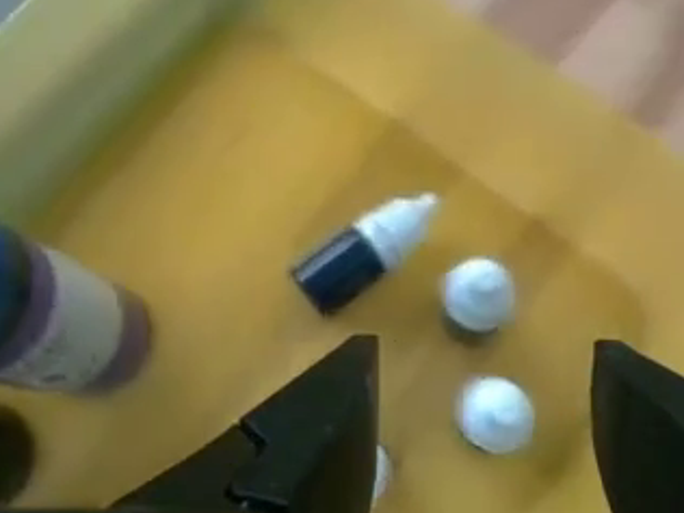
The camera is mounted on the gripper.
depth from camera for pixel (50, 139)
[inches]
8.6 inches.
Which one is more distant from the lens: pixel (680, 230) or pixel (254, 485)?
Pixel (680, 230).
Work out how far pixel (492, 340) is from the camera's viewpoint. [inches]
8.2 inches.
